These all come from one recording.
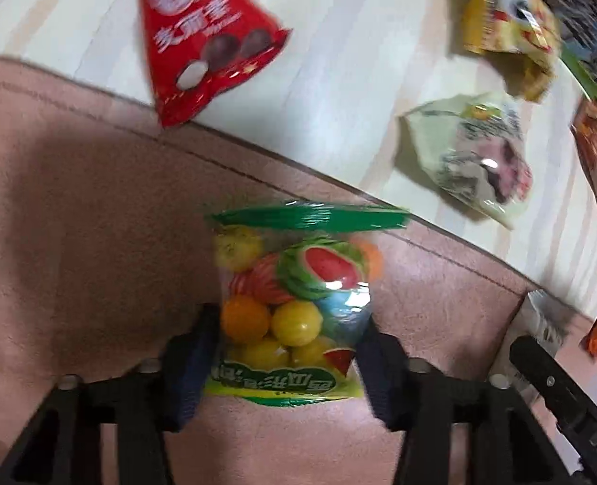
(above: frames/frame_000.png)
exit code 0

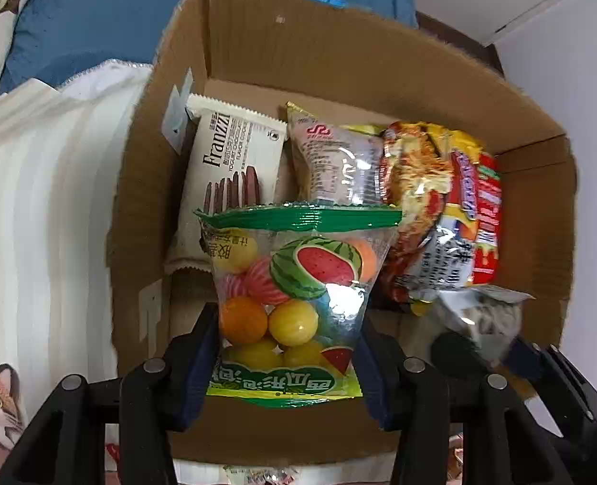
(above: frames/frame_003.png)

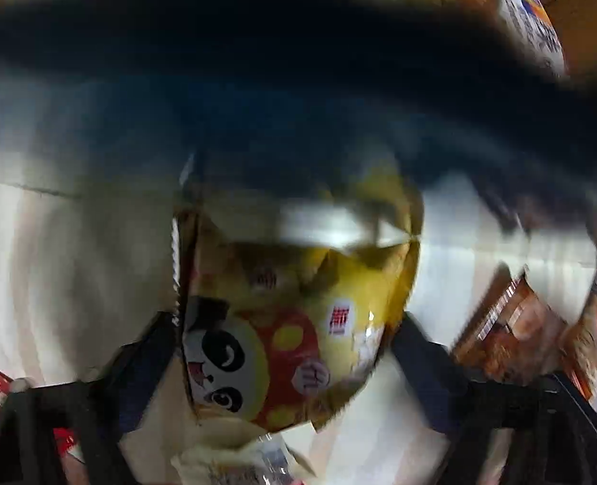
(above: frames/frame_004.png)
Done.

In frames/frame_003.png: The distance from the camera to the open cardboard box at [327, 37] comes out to 143mm.
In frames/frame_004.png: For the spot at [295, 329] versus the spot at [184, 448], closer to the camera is the spot at [295, 329].
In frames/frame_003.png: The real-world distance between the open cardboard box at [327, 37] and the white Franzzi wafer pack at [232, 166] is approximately 99mm.
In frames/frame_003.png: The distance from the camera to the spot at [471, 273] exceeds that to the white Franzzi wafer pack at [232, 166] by 42mm.
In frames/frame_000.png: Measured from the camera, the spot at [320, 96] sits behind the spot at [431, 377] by 30mm.
